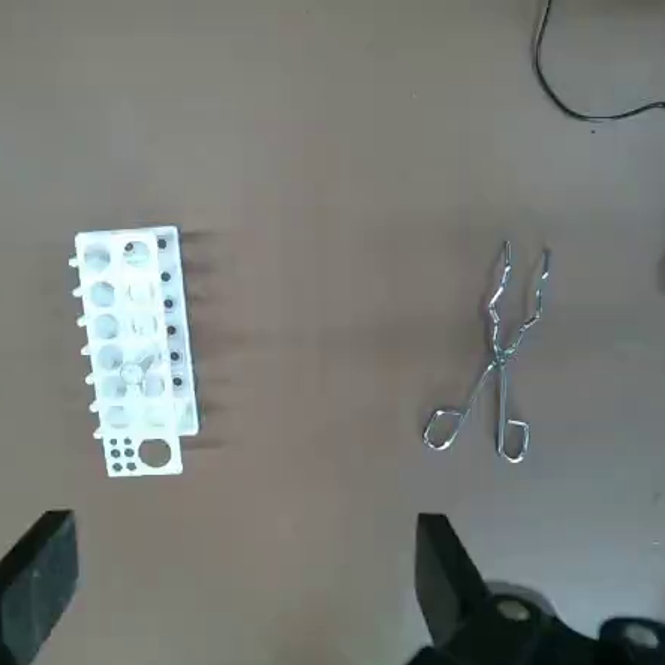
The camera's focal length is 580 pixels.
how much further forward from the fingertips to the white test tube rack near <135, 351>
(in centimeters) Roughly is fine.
36 centimeters
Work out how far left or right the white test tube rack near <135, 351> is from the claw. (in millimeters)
Left 126 millimeters
